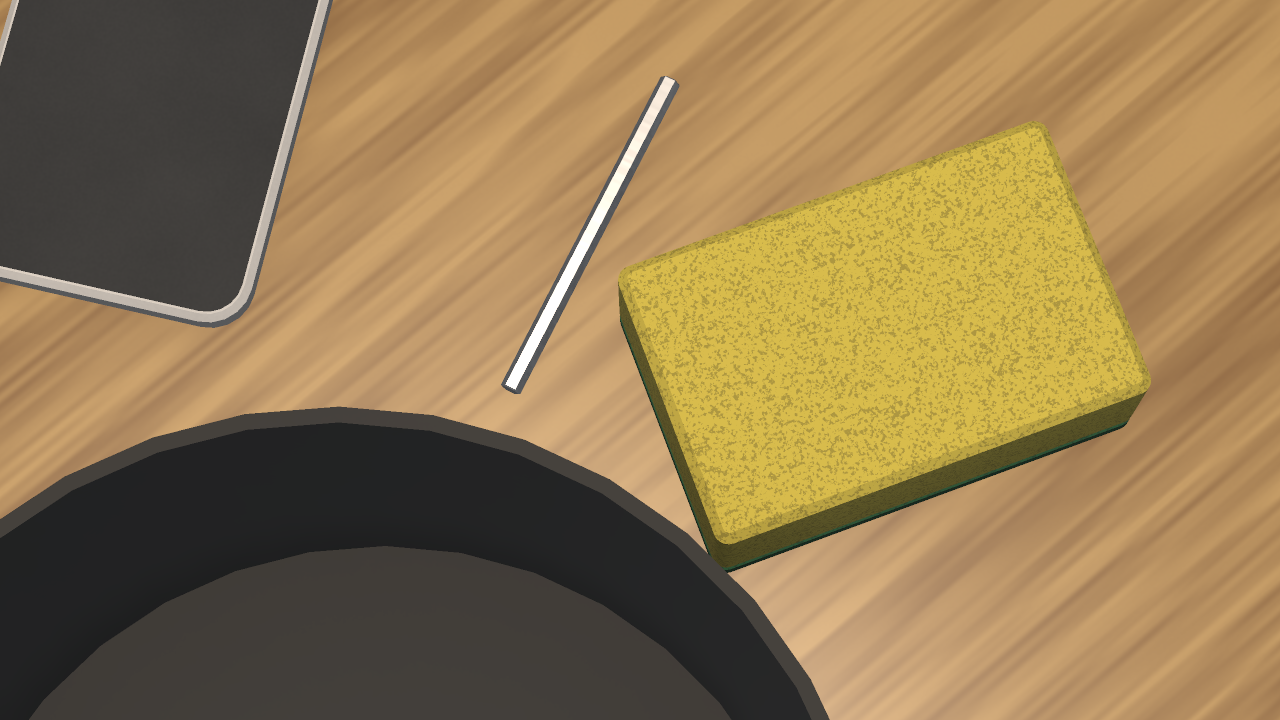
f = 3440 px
- Estimate, in the real 3D scene, the distance from pixel (833, 41) to the sponge at pixel (881, 345).
- 3 inches.
- Between pixel (366, 702) and pixel (914, 268), what's the distance?
- 6 inches.
- In this picture, how far from the camera is the sponge at pixel (881, 345)?
- 28 inches.
- Depth estimate for pixel (894, 215), please.
- 28 inches.
- From where this photo was taken, how far away is pixel (366, 702)?
- 29 inches.
- depth from camera for pixel (645, 635)
- 29 inches.
